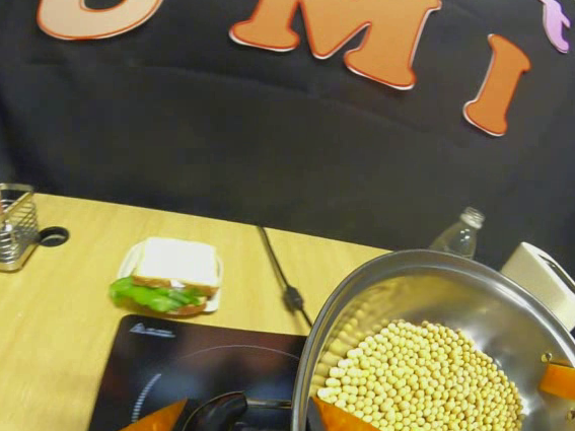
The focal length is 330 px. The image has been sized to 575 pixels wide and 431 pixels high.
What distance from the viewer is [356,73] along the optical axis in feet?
1.864

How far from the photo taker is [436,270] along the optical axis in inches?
9.53

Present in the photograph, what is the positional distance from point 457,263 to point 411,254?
0.054m

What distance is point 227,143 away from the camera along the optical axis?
0.616 meters

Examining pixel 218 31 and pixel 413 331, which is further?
pixel 218 31

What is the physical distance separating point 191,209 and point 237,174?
0.443 feet

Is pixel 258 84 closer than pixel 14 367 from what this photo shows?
No

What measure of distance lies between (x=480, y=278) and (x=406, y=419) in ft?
0.499

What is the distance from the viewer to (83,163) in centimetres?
56.6

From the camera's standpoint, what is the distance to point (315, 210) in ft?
2.417

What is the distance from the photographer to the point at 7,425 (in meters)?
0.153

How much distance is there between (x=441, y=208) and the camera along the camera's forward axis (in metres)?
0.782

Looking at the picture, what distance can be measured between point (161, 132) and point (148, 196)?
163mm

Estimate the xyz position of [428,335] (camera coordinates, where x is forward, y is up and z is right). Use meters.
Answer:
(0.235, -0.107, 0.121)

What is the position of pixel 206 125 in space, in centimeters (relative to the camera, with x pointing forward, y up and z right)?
(59.0, 20.1, -14.9)

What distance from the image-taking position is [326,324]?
0.510 feet

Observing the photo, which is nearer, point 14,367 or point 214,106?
point 14,367
